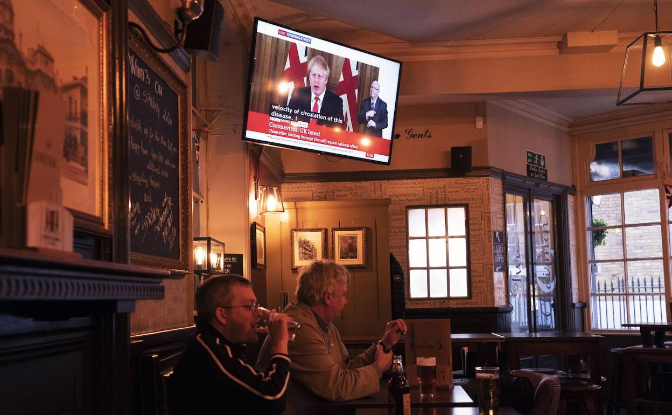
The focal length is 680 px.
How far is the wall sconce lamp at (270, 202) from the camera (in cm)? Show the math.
Edge pixels: (271, 186), (271, 213)
Real span ≈ 25.0 cm
Span in pixels = 213 - 186 = 27 px
Depth = focal length * real span / span in pixels = 680 * 25.0 / 27 = 629.6 cm
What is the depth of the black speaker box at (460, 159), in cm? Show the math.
Edge pixels: (460, 146), (461, 173)
Real span ≈ 32.0 cm
Span in pixels = sqrt((461 - 460)^2 + (173 - 146)^2) = 27 px
Depth = focal length * real span / span in pixels = 680 * 32.0 / 27 = 805.9 cm
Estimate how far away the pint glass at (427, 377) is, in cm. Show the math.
Edge pixels: (426, 357), (426, 398)
Real span ≈ 18.1 cm
Span in pixels = 398 - 357 = 41 px
Depth = focal length * real span / span in pixels = 680 * 18.1 / 41 = 300.2 cm
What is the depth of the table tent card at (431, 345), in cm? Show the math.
Edge pixels: (438, 318), (438, 388)
Real span ≈ 33.3 cm
Span in pixels = 388 - 318 = 70 px
Depth = focal length * real span / span in pixels = 680 * 33.3 / 70 = 323.5 cm
